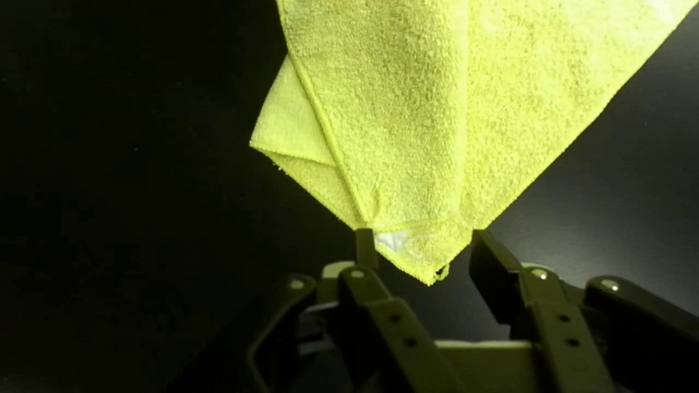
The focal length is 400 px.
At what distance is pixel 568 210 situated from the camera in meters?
0.252

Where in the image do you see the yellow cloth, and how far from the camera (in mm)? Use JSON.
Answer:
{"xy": [415, 119], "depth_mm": 239}

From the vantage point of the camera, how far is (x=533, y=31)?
0.743ft

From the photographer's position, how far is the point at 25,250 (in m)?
0.315

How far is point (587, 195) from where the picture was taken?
24.8 centimetres

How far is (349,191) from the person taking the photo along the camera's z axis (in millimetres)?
266

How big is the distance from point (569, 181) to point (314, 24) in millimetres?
181

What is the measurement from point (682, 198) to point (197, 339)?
34.9 cm

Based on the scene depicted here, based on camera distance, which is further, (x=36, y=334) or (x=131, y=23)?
(x=36, y=334)

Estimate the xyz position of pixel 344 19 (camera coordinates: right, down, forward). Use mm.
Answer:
(-4, -103, 229)

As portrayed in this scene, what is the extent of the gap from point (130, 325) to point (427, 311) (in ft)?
0.777

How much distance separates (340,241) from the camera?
0.919ft

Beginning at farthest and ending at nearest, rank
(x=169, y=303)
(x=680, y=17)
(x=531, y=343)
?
(x=169, y=303) > (x=680, y=17) > (x=531, y=343)

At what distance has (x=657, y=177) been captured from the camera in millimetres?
240

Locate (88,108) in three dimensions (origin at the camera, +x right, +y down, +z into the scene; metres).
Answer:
(-0.181, -0.062, 0.276)

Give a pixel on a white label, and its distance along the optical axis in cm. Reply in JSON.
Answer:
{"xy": [392, 240], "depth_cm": 26.9}

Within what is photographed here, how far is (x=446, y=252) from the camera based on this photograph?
26.7 centimetres

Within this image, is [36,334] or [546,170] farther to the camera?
[36,334]

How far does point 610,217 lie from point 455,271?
0.101 meters
